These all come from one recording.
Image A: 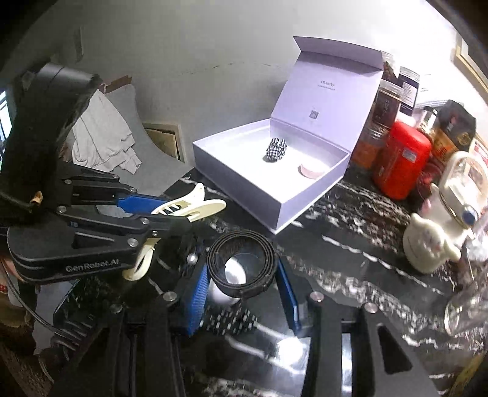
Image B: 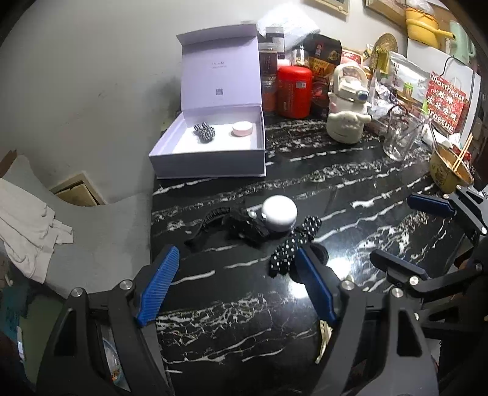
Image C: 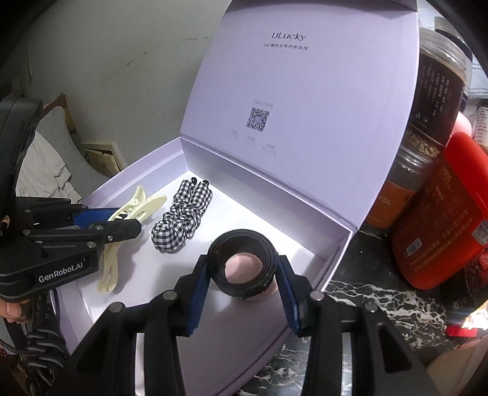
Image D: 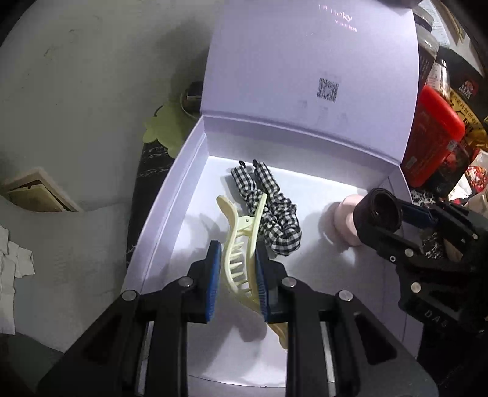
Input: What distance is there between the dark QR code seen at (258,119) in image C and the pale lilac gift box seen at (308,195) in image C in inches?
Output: 3.0
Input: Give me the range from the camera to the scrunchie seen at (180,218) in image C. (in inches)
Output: 7.0
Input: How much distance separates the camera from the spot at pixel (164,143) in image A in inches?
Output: 36.2
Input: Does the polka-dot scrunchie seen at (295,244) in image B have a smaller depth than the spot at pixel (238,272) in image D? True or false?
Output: false
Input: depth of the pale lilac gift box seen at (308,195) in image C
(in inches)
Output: 5.4
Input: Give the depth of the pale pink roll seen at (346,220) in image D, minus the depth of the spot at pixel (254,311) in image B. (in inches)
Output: -1.5
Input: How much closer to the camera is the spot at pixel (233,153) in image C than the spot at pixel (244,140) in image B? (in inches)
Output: 10.3
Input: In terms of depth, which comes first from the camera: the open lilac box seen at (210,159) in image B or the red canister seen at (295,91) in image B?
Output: open lilac box
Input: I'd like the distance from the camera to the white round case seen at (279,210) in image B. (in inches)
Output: 9.6
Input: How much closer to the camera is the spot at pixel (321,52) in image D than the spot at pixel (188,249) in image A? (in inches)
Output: 3.2
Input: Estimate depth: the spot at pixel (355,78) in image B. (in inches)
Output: 11.9
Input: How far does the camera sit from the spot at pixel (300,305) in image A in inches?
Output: 2.9
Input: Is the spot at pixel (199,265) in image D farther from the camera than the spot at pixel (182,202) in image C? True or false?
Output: false
